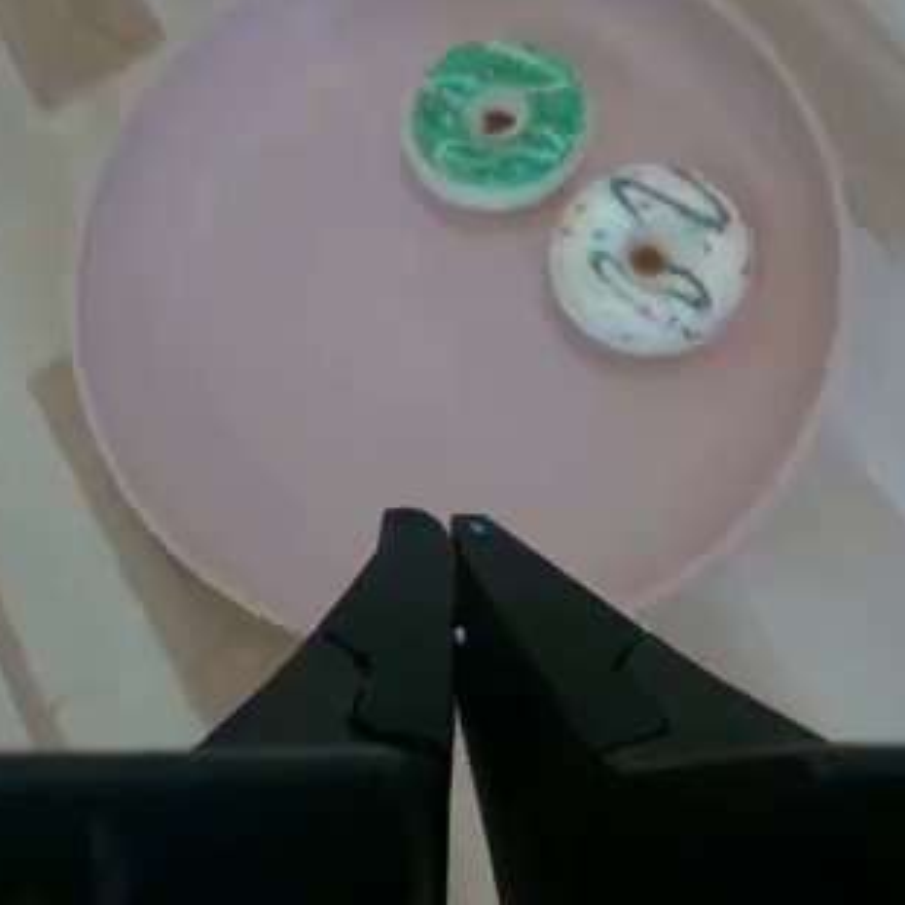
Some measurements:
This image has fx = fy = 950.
<question>How broad is the green donut at (500, 118)?</question>
<answer>approx. 4.8 cm</answer>
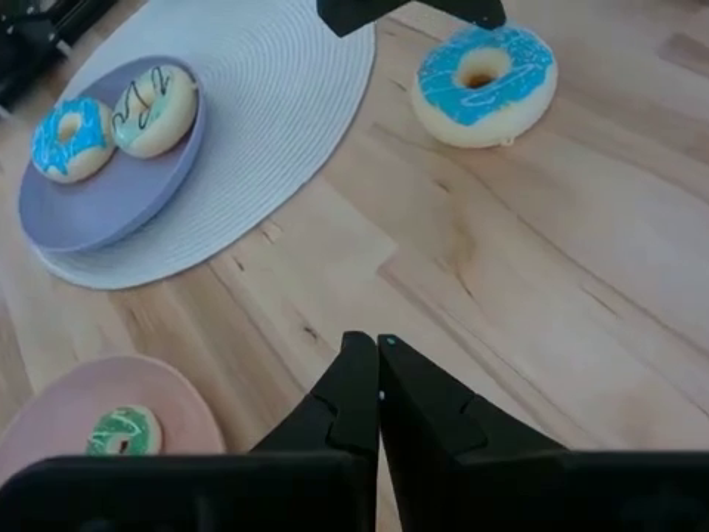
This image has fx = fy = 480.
<question>How broad is the large blue donut at (467, 104)?</question>
<answer>approx. 7.2 cm</answer>
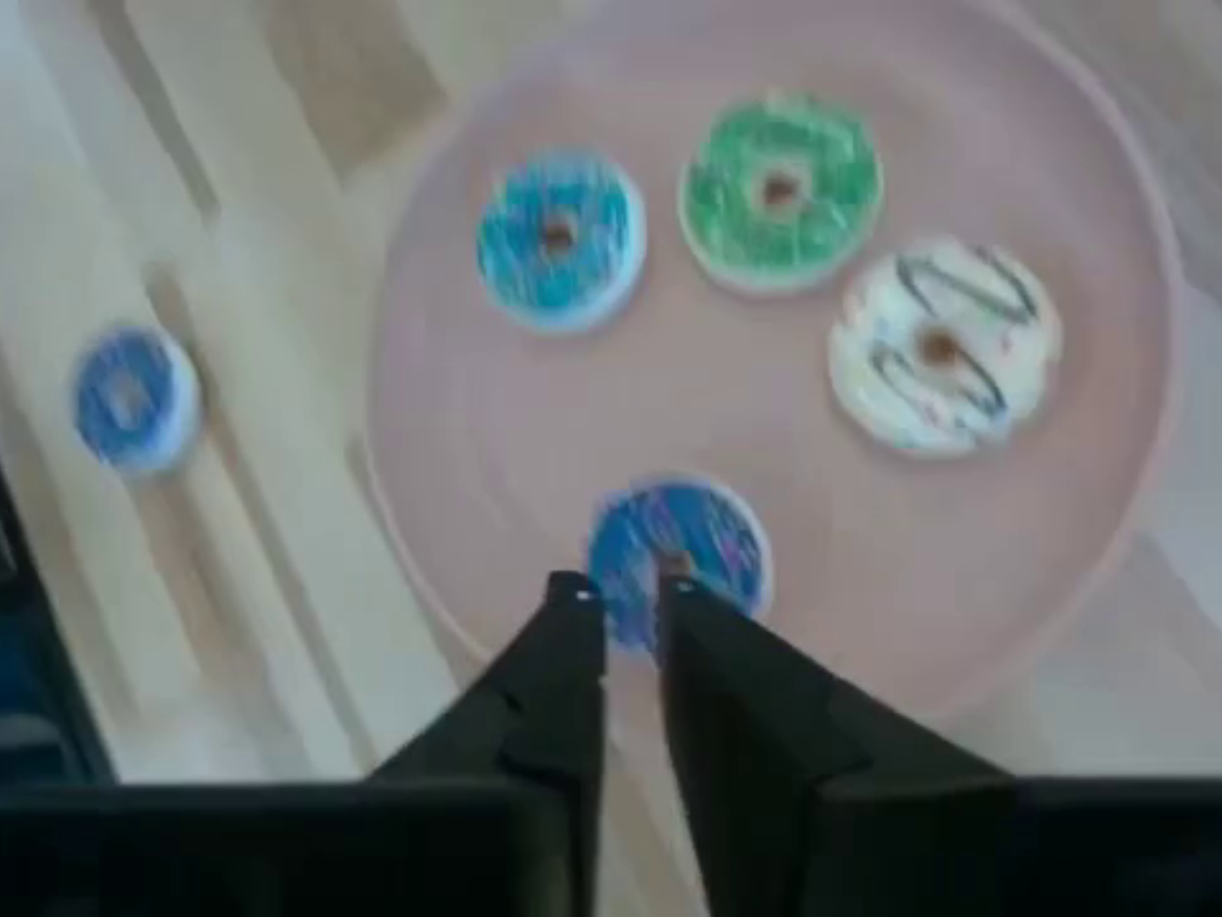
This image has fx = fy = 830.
<question>How broad is the blue donut at (561, 225)?</question>
<answer>approx. 4.7 cm</answer>
